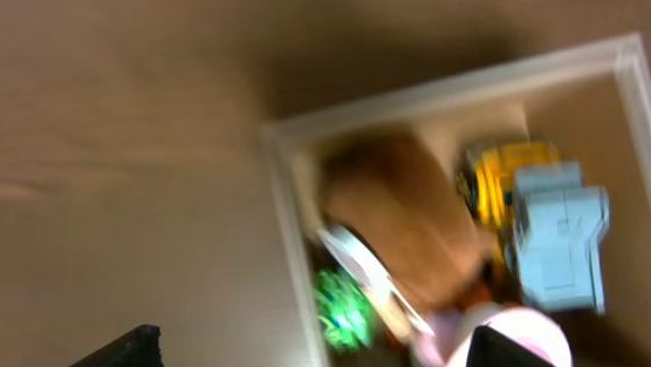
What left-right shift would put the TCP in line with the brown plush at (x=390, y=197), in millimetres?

right 43

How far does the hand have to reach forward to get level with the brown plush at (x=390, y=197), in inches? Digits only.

4.3

